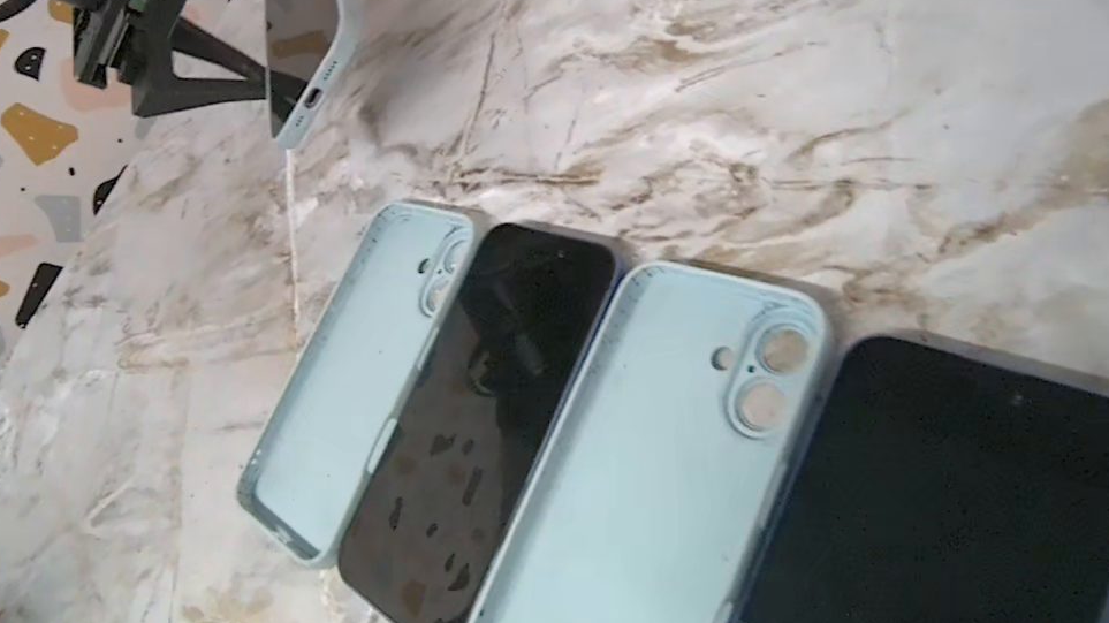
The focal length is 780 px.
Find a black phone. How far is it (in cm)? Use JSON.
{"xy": [441, 495], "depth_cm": 28.6}
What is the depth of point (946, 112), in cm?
24.5
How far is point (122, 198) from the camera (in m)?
0.589
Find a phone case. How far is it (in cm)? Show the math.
Location: (655, 481)
Edges: (527, 484), (743, 573)
Span in the image = √((743 − 527)² + (573 − 484)²) = 234 px
Real span ≈ 7.6 cm
Depth = focal length × real span / span in the image = 780 × 7.6 / 234 = 25.3 cm
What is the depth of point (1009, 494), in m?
0.186
